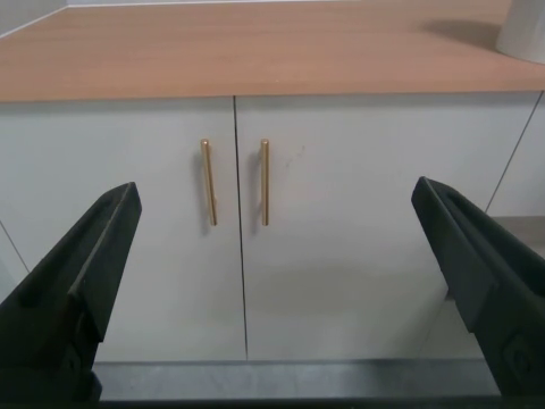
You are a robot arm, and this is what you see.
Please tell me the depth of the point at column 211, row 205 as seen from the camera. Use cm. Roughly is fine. around 51 centimetres
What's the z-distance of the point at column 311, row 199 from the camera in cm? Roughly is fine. around 55 centimetres
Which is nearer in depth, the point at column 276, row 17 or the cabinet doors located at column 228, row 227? the cabinet doors located at column 228, row 227
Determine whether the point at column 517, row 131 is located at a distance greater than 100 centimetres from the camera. no
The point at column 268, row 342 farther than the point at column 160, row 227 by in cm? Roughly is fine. around 23 centimetres
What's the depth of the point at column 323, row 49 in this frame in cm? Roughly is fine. around 55 centimetres
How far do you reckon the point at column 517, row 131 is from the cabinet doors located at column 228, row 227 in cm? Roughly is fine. around 41 centimetres
